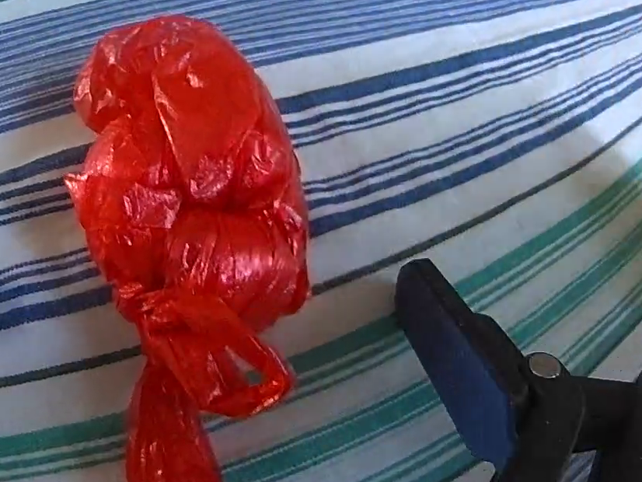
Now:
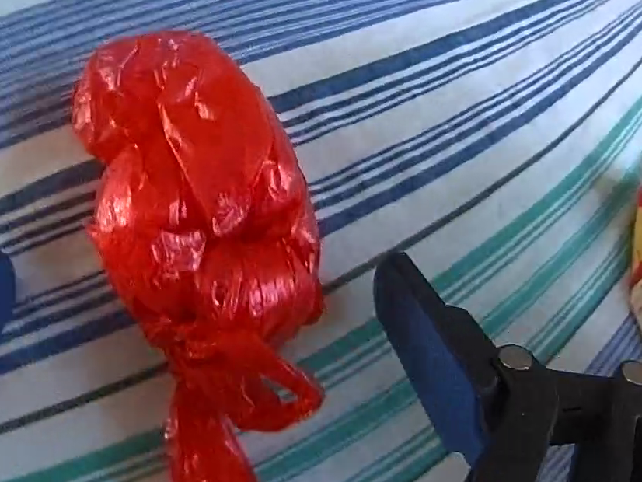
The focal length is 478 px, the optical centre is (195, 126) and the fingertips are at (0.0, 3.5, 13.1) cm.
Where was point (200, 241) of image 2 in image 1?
[175, 200]
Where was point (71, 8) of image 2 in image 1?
[96, 11]
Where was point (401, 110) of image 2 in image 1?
[416, 119]
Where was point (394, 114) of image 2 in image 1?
[408, 123]
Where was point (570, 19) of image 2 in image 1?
[603, 45]
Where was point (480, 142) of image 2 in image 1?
[500, 156]
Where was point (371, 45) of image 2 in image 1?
[389, 57]
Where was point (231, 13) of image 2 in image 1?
[249, 22]
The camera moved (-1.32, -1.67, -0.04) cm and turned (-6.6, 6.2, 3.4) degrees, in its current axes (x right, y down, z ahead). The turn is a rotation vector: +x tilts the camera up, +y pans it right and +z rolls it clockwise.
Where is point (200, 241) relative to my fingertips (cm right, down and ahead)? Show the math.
Same point in image 1: (175, 200)
Lens distortion: small
Without the rotation = (175, 200) rotated by (6.6, -6.2, -3.4) degrees = (126, 147)
Parallax in y = 147 − 241 = -94 px
Pixels from centre = 147 − 126 = 21 px
Depth = (focal length × move down − pixels from centre × move ahead) ÷ parallax = (478 × (-1.67) − 21 × (-0.04)) ÷ (-94) = (-798.26 − (-0.84)) ÷ (-94) = -797.42 ÷ (-94) = 8.5 cm
Right of the camera = (x − centre x) × depth ÷ focal length = (200 − 195) × 8.5 ÷ 478 = 0.1 cm
Down from the camera = (y − centre y) × depth ÷ focal length = (241 − 126) × 8.5 ÷ 478 = 2.0 cm
From the fingertips = (right, down, depth) − fingertips = (0.1, 2.0, 8.5) − (0.0, 3.5, 13.1) = (0.1, -1.5, -4.6) cm
Is that point where the fingertips would close? no
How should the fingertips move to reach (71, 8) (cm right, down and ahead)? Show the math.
Same point in image 1: (96, 11)
Lens distortion: small
Without the rotation = (96, 11) rotated by (6.6, -6.2, -3.4) degrees = (27, -46)
Parallax in y = -46 − 8 = -54 px
Pixels from centre = -46 − 126 = -172 px
Depth = (focal length × move down − pixels from centre × move ahead) ÷ parallax = (478 × (-1.67) − (-172) × (-0.04)) ÷ (-54) = (-798.26 − 6.88) ÷ (-54) = -805.14 ÷ (-54) = 14.9 cm
Right of the camera ≈ -4.0 cm
Down from the camera ≈ -3.9 cm
From the fingertips = (right, down, depth) − fingertips = (-4.0, -3.9, 14.9) − (0.0, 3.5, 13.1) = (-4.0, -7.4, 1.8) cm
Is that point where the fingertips would close? no
